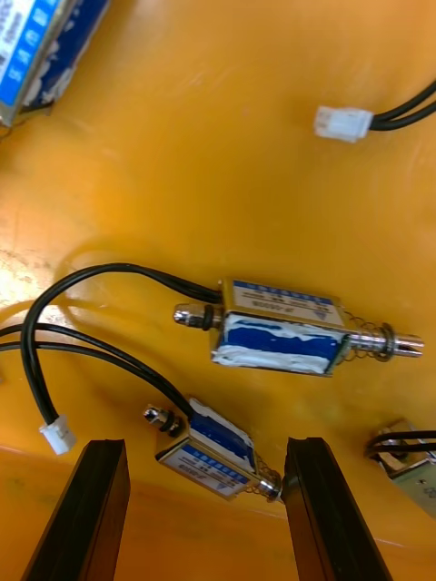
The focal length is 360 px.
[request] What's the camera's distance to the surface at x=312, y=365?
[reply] 8.3cm
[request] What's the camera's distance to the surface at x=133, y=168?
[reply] 7.2cm
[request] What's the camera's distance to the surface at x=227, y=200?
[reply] 7.6cm
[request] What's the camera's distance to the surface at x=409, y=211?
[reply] 7.8cm
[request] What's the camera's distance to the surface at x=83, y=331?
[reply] 9.3cm
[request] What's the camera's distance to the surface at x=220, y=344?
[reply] 7.8cm
